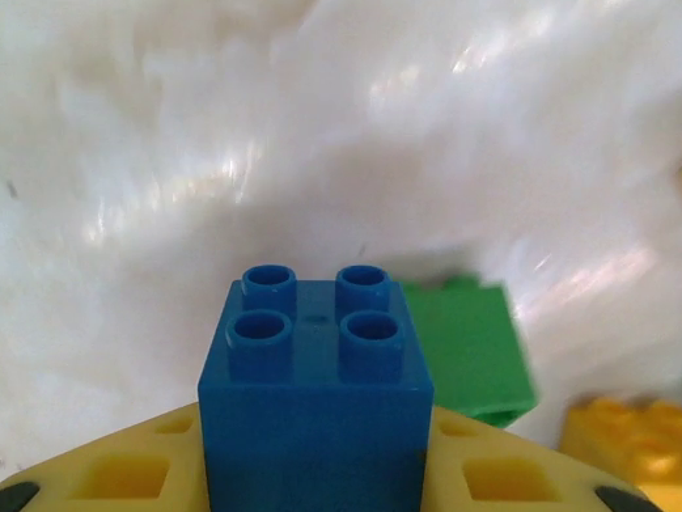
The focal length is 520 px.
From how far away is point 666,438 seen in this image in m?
0.133

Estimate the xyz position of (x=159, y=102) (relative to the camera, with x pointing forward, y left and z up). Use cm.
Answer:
(11.9, 4.3, 3.6)

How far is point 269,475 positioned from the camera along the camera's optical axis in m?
0.072

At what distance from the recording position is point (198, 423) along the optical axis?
0.081 m

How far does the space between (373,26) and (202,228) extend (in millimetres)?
63

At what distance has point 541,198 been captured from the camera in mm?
132

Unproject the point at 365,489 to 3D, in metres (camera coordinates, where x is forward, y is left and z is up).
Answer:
(0.074, -0.004, -0.033)

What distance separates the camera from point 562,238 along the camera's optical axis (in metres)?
0.135

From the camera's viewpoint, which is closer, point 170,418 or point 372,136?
point 170,418

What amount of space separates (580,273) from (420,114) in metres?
0.060

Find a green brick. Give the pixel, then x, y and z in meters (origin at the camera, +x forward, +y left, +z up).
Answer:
[466,346], at (0.117, -0.028, -0.020)

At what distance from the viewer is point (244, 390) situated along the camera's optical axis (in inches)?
2.65

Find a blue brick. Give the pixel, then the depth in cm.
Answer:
(316,371), 7.1 cm

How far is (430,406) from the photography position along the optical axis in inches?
2.76

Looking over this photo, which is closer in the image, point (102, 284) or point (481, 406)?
point (481, 406)

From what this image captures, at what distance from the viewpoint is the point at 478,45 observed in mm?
121

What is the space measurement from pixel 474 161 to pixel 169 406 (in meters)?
0.104

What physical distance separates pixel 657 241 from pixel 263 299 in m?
0.108

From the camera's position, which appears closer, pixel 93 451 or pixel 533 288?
pixel 93 451
